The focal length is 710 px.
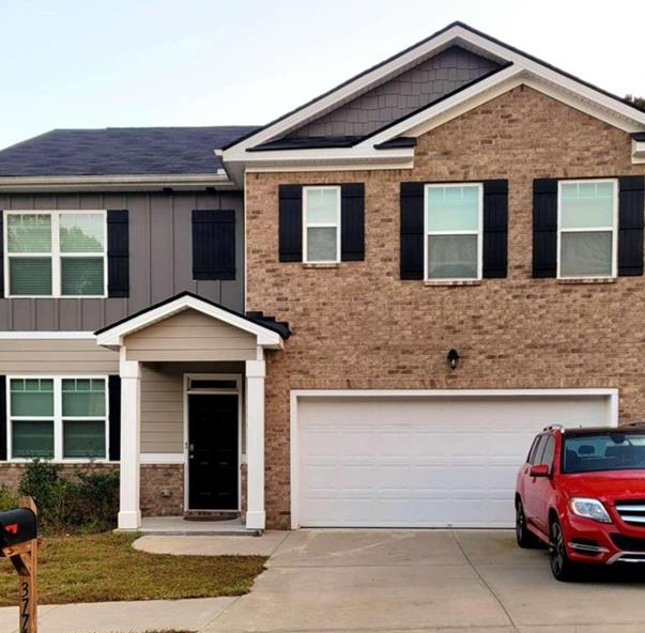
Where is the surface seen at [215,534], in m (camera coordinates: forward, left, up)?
(10.75, 1.62, -3.30)

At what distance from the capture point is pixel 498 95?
11.3 m

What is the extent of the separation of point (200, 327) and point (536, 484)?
17.7 feet

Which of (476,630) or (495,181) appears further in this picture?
(495,181)

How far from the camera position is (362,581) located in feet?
25.8

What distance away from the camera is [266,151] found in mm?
11478

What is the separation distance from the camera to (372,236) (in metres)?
11.5

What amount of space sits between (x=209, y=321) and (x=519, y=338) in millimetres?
4916

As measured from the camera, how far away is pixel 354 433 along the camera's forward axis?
37.8ft

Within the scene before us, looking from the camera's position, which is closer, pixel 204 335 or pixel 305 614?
pixel 305 614

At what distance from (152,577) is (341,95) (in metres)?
8.21

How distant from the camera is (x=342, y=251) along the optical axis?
11.5 m

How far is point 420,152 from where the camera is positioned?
1141cm

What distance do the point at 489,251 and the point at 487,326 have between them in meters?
1.20

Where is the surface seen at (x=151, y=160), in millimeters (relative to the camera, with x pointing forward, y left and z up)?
(13839, 3363, 3061)

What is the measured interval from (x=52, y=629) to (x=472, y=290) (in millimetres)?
7717

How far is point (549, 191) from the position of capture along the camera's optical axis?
11.2 m

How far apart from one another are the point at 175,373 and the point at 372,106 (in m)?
5.91

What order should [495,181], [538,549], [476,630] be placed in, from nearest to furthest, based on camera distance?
[476,630], [538,549], [495,181]

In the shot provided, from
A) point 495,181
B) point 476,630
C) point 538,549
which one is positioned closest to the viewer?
point 476,630

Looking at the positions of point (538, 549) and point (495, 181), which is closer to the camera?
point (538, 549)

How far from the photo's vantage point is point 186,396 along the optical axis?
41.6 ft

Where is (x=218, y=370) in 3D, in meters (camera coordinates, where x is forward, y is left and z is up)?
(12.62, 1.85, -0.96)
